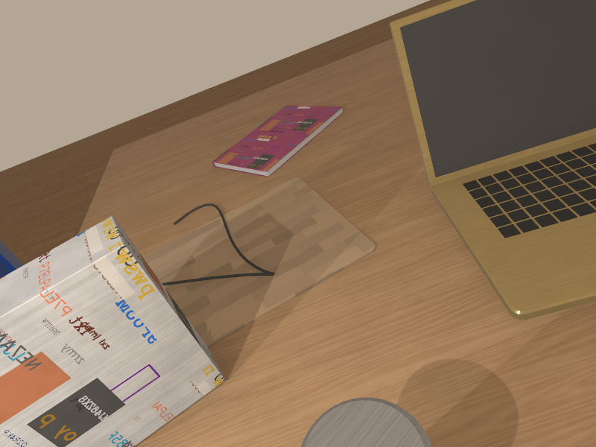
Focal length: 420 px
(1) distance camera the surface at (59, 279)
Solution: about 0.300m
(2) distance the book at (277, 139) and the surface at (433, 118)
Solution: about 0.358m
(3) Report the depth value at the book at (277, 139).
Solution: about 0.806m
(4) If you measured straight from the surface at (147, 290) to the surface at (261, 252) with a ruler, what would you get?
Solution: about 0.237m
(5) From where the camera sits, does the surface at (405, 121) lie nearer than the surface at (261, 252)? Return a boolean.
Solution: false
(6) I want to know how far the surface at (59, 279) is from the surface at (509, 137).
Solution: about 0.508m
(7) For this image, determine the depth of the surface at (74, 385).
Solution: about 0.335m
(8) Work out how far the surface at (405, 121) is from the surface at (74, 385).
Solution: about 0.617m
